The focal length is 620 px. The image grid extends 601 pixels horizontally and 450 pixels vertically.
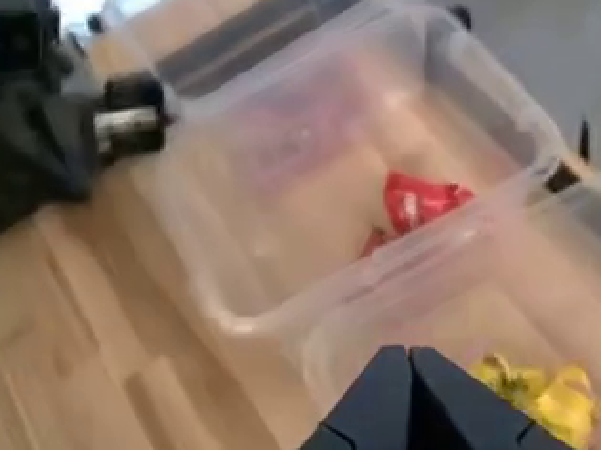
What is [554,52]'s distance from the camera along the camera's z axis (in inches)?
66.43

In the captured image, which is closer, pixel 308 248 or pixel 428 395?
pixel 428 395

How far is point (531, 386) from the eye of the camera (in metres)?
0.443

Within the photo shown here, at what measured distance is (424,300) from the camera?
52.1 cm

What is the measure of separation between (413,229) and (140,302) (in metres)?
0.257

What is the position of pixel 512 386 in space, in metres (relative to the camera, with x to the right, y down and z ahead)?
(0.159, 0.120, 0.446)

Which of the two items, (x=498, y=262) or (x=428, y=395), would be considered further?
(x=498, y=262)

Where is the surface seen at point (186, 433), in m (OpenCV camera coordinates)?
(-0.093, 0.171, 0.508)

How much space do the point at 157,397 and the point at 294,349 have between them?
0.406 feet

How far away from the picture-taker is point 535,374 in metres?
0.451

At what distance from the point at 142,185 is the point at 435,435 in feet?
1.972

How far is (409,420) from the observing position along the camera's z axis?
7.5 centimetres

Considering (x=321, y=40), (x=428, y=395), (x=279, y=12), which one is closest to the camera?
(x=428, y=395)

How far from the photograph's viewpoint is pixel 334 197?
1.943 ft

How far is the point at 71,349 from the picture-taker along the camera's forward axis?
0.571 metres

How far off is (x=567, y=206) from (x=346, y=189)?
0.663ft

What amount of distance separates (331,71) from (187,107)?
0.429ft

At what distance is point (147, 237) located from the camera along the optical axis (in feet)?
2.019

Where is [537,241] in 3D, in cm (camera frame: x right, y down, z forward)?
(20.7, 1.4, 52.5)

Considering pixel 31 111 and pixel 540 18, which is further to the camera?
pixel 540 18

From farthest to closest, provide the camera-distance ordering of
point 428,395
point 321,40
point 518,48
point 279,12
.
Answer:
point 518,48 > point 279,12 > point 321,40 > point 428,395

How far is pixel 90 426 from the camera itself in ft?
1.741

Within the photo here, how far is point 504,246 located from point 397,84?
20.1 cm
